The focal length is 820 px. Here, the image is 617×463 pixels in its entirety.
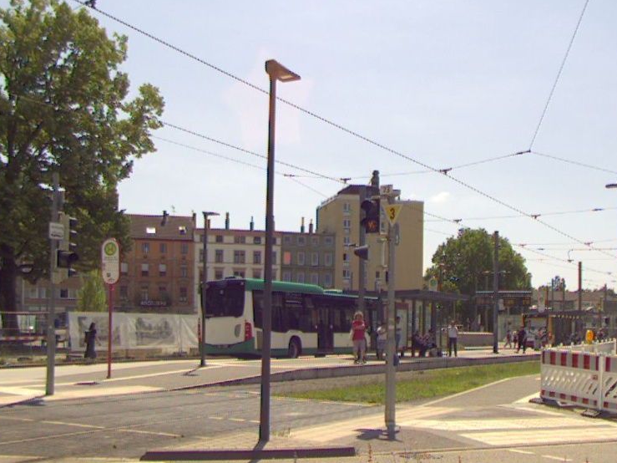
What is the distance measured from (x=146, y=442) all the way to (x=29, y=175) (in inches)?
1723

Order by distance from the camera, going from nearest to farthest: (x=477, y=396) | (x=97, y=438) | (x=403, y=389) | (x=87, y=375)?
(x=97, y=438)
(x=477, y=396)
(x=403, y=389)
(x=87, y=375)

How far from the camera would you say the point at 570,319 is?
66.1m

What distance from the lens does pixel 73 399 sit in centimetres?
1534

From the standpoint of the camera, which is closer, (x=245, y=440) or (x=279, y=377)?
(x=245, y=440)

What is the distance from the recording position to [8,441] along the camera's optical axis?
9768 mm

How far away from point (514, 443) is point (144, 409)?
6416 mm

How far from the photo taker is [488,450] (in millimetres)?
9852

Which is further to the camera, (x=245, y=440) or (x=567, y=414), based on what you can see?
(x=567, y=414)

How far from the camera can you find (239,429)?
10418mm

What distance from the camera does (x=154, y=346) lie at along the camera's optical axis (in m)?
37.5

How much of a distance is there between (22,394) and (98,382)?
2853mm

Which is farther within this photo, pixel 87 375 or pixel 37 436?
pixel 87 375

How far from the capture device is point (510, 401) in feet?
50.8

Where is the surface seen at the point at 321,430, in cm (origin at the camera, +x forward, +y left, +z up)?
(1110, -16, -262)

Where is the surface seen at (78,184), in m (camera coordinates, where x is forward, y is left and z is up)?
(53.50, 15.01, 2.91)

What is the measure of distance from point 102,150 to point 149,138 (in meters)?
4.14

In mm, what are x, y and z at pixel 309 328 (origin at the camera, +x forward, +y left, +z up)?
(34927, 8, -3961)

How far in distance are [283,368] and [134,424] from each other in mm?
12310

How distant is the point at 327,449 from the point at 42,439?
3619mm

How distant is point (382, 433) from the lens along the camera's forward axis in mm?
10994

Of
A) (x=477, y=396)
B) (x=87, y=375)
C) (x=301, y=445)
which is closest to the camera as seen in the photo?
(x=301, y=445)

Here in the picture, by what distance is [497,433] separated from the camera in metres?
11.4
